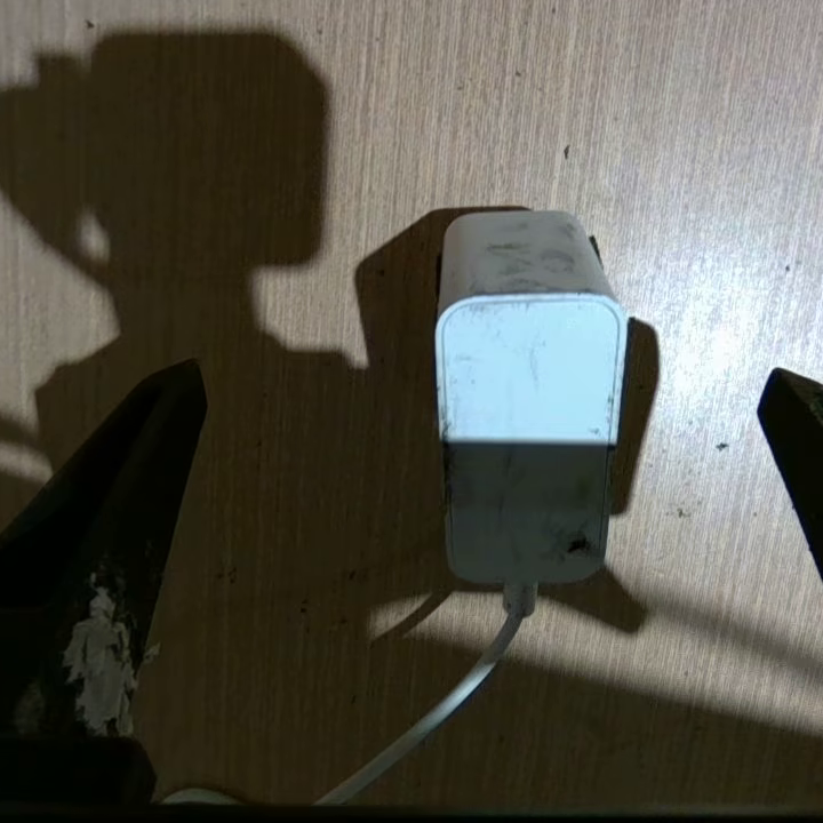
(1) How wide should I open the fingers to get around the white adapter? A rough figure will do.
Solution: 3 cm
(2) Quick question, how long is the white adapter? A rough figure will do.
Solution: 6 cm
